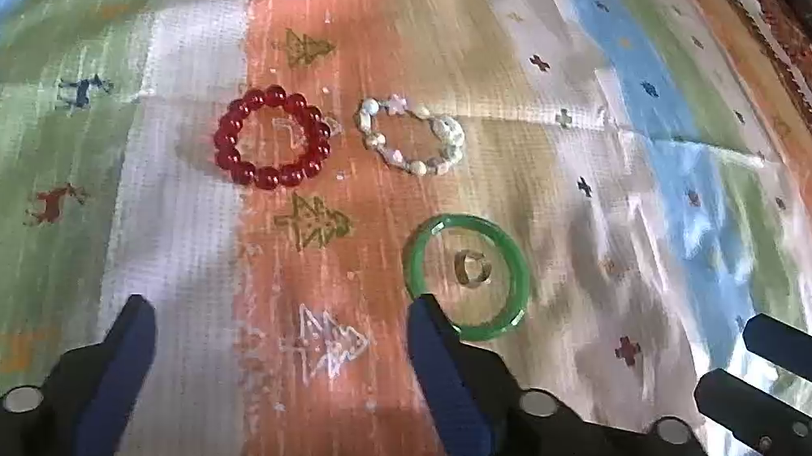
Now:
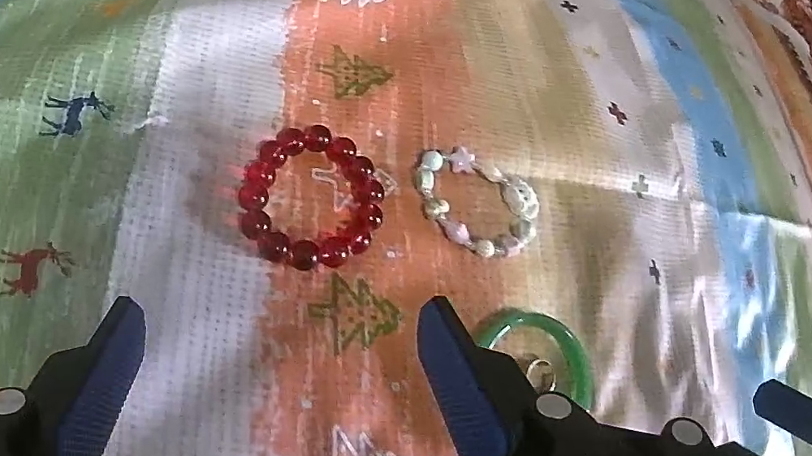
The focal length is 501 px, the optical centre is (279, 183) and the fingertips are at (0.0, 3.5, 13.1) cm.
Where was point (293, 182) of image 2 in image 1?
[257, 128]
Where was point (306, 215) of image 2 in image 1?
[269, 151]
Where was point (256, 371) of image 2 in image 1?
[235, 265]
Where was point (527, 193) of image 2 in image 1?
[452, 125]
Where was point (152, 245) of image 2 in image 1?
[149, 178]
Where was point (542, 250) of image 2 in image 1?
[471, 169]
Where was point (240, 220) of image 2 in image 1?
[216, 157]
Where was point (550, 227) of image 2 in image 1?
[478, 152]
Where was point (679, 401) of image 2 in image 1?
[625, 296]
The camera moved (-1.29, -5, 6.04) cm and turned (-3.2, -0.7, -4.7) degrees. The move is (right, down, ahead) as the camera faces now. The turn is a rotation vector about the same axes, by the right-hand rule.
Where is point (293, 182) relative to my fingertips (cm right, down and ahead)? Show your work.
Match in image 1: (257, 128)
Lens distortion: small
Without the rotation = (257, 128) rotated by (3.2, 0.7, 4.7) degrees = (269, 98)
Shift in y = 98 - 182 = -84 px
Pixels from centre = 98 - 183 = -85 px
Depth = (focal length * move down - pixels from centre * move ahead) / shift = (501 * (-5) - (-85) * 6.04) / (-84) = (-2505 - (-513.4)) / (-84) = -1991.6 / (-84) = 23.7 cm
Right of the camera = (x - centre x) * depth / focal length = (293 - 279) * 23.7 / 501 = 0.7 cm
Down from the camera = (y - centre y) * depth / focal length = (182 - 183) * 23.7 / 501 = 0.0 cm
From the fingertips = (right, down, depth) - fingertips = (0.7, 0.0, 23.7) - (0.0, 3.5, 13.1) = (0.7, -3.5, 10.6) cm
Between the fingers? no
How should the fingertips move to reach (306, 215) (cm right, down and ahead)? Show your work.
Match in image 1: (269, 151)
Lens distortion: small
Without the rotation = (269, 151) rotated by (3.2, 0.7, 4.7) degrees = (279, 122)
Shift in y = 122 - 215 = -93 px
Pixels from centre = 122 - 183 = -61 px
Depth = (focal length * move down - pixels from centre * move ahead) / shift = (501 * (-5) - (-61) * 6.04) / (-93) = (-2505 - (-368.44)) / (-93) = -2136.56 / (-93) = 23.0 cm
Right of the camera = (x - centre x) * depth / focal length = (306 - 279) * 23.0 / 501 = 1.2 cm
Down from the camera = (y - centre y) * depth / focal length = (215 - 183) * 23.0 / 501 = 1.5 cm
From the fingertips = (right, down, depth) - fingertips = (1.2, 1.5, 23.0) - (0.0, 3.5, 13.1) = (1.2, -2.0, 9.9) cm
Between the fingers? no
